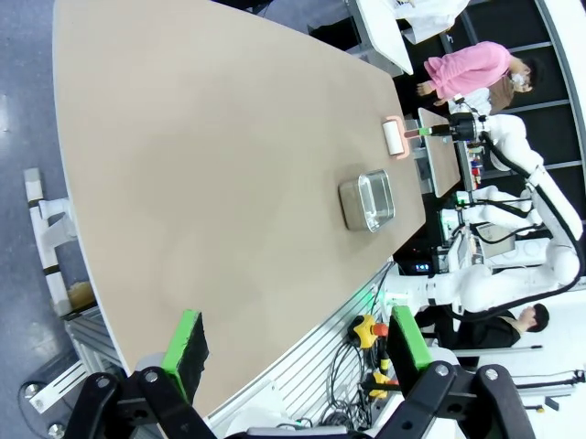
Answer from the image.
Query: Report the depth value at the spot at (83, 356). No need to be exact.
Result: 89 cm
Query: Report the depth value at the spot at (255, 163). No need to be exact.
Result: 51 cm
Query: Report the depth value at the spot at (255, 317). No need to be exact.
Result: 46 cm
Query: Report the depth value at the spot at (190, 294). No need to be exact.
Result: 38 cm
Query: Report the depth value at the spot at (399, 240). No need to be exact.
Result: 97 cm
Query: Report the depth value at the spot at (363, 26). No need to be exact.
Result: 116 cm
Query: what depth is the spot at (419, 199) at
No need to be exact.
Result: 121 cm
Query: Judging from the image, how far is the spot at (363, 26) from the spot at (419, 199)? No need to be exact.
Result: 73 cm
